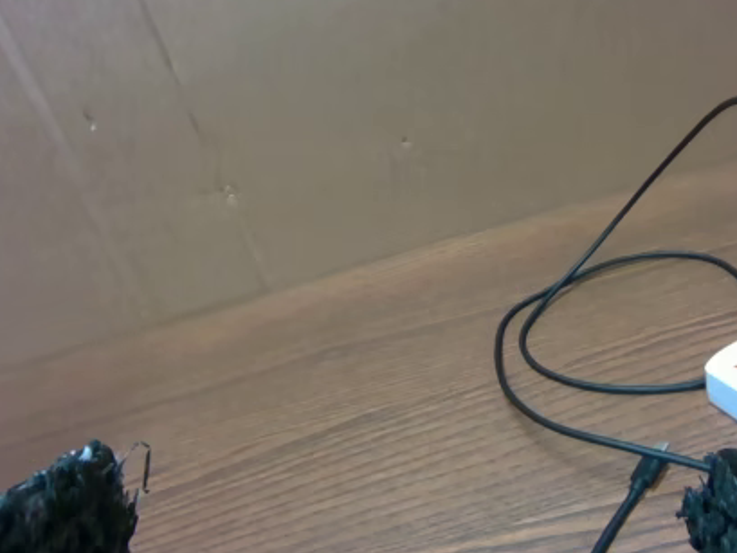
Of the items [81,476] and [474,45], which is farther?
[474,45]

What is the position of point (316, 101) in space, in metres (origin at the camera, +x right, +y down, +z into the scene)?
(-0.050, -0.173, 0.582)

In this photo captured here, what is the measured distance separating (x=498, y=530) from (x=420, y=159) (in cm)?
39.5

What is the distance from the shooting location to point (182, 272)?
66.6 centimetres

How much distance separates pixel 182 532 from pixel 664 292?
1.214ft

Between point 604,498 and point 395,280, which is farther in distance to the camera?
point 395,280

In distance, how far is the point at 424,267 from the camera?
1.953ft

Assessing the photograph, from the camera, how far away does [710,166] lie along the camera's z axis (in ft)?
1.895

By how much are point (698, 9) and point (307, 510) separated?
55.9 cm

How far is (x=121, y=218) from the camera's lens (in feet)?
2.106

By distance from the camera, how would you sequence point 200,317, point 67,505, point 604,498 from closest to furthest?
point 67,505 → point 604,498 → point 200,317

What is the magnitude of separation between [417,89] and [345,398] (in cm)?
31.2

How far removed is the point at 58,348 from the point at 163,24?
15.36 inches

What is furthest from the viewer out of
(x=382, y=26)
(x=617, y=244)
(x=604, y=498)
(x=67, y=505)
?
(x=382, y=26)

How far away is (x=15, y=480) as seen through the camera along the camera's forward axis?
1.652 feet

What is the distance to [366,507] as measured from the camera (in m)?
0.343

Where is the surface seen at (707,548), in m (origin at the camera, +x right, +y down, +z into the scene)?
(0.056, 0.045, 0.092)

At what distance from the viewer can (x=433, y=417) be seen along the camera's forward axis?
0.392 meters

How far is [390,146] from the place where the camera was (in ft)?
1.959

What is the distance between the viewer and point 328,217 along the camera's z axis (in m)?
0.632

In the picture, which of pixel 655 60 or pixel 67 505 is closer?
pixel 67 505

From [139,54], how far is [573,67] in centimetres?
41.9

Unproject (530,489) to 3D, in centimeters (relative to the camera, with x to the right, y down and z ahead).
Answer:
(8.8, 11.5, 31.2)
